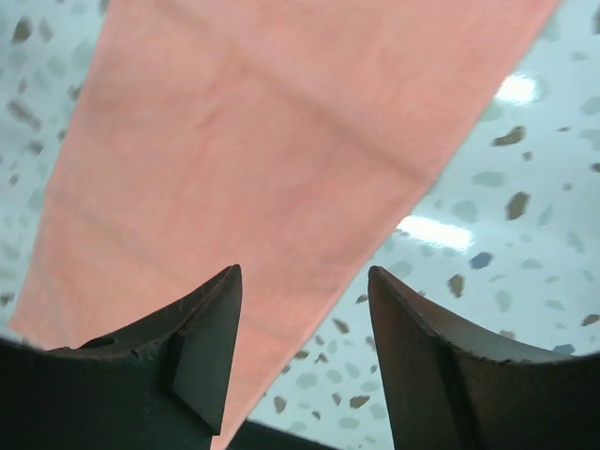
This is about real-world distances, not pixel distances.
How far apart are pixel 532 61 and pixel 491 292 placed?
158mm

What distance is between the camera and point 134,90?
0.268 meters

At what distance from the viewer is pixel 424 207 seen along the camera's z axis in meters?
0.263

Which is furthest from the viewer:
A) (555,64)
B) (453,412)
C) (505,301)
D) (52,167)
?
(52,167)

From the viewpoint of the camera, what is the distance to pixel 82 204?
0.308 m

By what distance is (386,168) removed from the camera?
0.845ft

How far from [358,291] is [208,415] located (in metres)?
0.204

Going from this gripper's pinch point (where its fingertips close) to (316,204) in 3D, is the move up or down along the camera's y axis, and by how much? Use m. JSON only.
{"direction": "up", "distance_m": 0.037}

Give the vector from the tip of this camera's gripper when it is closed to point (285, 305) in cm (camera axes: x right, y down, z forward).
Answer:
(-1.7, 4.4, 15.8)

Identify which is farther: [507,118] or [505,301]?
[505,301]

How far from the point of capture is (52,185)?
30.6cm

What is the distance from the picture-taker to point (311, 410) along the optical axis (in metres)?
0.341

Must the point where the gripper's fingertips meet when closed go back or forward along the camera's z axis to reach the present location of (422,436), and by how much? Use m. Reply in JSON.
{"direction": "back", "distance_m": 0.068}

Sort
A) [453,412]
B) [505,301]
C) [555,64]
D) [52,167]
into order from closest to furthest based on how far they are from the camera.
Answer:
[453,412] → [555,64] → [505,301] → [52,167]

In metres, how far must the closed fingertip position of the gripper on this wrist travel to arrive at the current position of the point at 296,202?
0.133

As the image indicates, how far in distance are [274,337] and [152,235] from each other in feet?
0.441

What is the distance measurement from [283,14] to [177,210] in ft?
0.534

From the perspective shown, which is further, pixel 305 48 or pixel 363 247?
pixel 363 247

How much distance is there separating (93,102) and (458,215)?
0.929 feet

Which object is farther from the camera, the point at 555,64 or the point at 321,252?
the point at 321,252

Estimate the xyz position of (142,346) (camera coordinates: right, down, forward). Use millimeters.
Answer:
(-31, 22, 70)

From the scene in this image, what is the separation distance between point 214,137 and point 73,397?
0.796 feet

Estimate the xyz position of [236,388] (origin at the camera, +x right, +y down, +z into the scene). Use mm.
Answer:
(-67, 149, 347)

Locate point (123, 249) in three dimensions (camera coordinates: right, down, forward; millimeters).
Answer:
(-159, 16, 316)

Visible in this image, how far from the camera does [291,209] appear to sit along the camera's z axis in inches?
10.98

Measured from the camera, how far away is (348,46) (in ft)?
0.775

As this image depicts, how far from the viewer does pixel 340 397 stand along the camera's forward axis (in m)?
0.331
